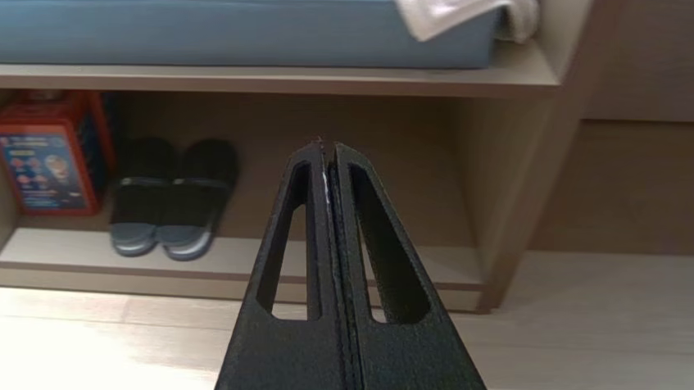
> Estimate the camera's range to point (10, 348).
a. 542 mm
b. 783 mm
b. 783 mm
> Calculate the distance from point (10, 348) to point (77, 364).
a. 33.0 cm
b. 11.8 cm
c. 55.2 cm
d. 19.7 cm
b. 11.8 cm
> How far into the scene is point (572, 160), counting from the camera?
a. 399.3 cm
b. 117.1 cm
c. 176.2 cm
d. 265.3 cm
b. 117.1 cm
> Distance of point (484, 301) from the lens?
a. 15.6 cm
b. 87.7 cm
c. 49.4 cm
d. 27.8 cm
b. 87.7 cm
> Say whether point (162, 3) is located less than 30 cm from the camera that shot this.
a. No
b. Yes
a. No
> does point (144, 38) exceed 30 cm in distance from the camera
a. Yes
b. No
a. Yes
